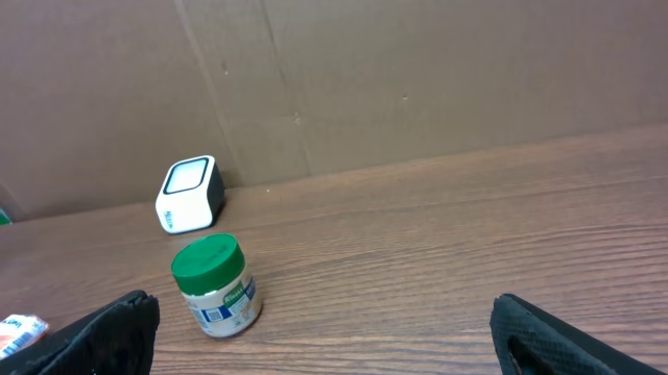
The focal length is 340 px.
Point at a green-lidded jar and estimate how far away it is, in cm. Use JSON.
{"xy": [210, 270], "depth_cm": 30.2}
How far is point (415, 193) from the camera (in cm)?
50.8
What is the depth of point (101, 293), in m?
0.46
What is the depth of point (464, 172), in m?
0.53
